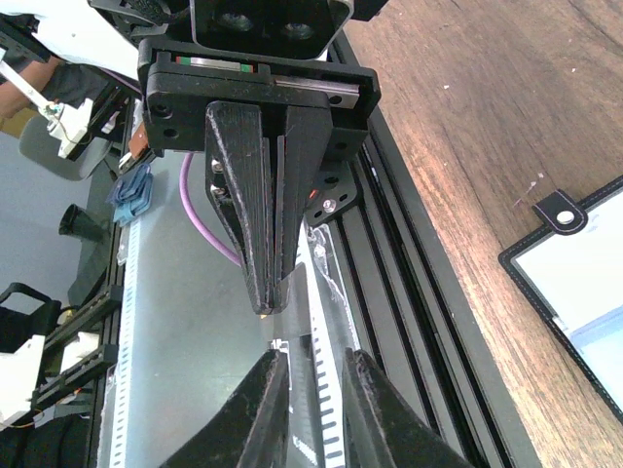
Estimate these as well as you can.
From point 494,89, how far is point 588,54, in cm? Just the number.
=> 7.0
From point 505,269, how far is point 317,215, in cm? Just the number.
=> 20.3
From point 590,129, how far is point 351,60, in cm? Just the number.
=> 29.4
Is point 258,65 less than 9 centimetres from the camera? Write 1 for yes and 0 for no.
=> 0
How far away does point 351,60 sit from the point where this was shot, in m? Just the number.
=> 0.484
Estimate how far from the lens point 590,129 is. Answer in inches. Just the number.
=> 11.0
